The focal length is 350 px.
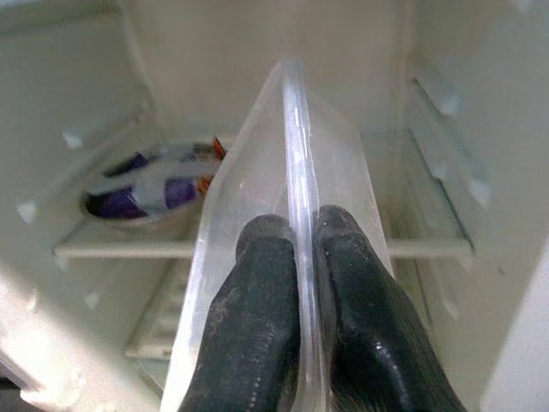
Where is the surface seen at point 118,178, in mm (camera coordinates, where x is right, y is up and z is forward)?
(-168, 25, 381)

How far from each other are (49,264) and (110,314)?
0.343 ft

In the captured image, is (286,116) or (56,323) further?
(56,323)

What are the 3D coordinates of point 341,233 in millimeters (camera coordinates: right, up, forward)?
(15, -7, 77)

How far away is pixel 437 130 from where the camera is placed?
0.328m

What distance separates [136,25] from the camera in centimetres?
44.2

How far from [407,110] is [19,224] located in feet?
1.408

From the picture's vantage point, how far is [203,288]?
16.0 cm

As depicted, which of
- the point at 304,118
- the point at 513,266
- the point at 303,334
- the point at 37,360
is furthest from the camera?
the point at 37,360

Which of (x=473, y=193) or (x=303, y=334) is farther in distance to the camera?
(x=473, y=193)

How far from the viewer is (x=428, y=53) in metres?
0.345

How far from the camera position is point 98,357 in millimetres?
390

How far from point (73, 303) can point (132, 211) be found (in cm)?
12.1

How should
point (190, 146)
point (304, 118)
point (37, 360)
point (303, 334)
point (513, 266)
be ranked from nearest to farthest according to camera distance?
1. point (303, 334)
2. point (304, 118)
3. point (513, 266)
4. point (37, 360)
5. point (190, 146)

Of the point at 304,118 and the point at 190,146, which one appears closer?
the point at 304,118

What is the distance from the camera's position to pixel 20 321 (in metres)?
0.308

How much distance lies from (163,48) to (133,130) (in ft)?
0.369

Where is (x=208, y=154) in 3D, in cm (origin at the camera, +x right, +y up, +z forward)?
(-7.0, 5.1, 38.3)

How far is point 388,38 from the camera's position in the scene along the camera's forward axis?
15.73 inches

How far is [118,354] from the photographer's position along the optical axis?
1.365ft

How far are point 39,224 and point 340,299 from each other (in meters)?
0.354

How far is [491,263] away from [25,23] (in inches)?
17.00

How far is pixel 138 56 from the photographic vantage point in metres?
0.462
